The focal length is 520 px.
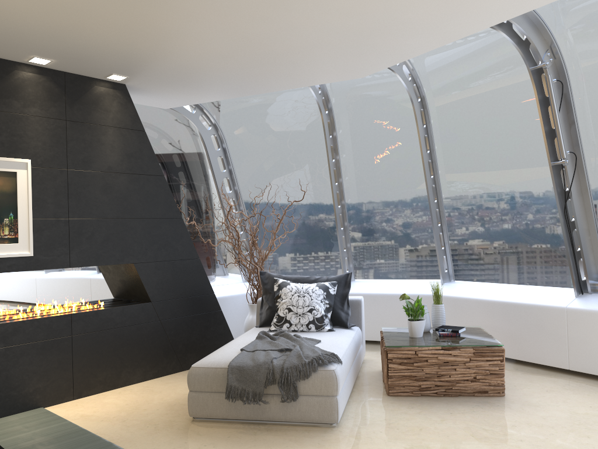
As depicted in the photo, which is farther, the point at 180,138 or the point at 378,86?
the point at 180,138

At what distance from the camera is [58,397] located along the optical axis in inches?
175

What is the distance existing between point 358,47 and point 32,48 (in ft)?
8.45

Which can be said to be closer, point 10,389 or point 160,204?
point 10,389

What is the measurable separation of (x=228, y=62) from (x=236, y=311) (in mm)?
3389

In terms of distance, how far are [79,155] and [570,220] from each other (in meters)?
4.67

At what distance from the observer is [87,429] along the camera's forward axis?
383cm

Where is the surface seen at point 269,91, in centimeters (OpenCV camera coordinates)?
(-31, -140, 547)

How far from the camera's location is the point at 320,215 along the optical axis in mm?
6876

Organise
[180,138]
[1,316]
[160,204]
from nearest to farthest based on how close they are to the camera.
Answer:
[1,316]
[160,204]
[180,138]

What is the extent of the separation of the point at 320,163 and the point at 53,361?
150 inches

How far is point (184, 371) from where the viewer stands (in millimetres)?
5391

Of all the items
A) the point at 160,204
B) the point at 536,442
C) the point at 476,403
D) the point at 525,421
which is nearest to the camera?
the point at 536,442

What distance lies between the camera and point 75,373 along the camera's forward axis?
15.0 feet

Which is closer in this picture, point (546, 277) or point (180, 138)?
point (546, 277)

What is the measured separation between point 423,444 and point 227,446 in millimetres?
1283

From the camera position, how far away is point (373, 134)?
20.7ft

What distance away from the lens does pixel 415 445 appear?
334 cm

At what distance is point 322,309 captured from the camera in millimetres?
4990

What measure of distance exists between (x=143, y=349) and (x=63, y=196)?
1651 millimetres

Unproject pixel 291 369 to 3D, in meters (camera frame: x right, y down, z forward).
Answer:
(-0.05, 1.04, 3.72)

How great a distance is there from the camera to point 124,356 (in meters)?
4.91

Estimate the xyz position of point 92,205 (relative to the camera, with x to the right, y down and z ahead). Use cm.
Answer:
(-189, -17, 474)
